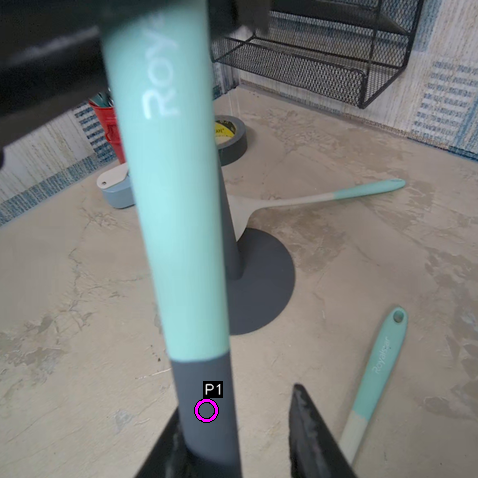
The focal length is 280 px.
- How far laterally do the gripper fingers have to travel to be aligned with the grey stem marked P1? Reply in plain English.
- For the grey stem marked P1: 0.4in left.
